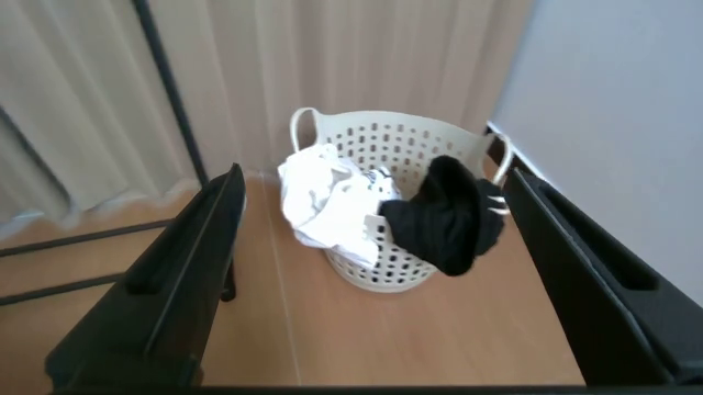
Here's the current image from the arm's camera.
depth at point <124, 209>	1.12 meters
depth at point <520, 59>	1.11 meters
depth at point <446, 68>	1.10 meters
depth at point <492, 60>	1.12 meters
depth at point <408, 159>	1.00 meters
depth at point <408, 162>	1.01 meters
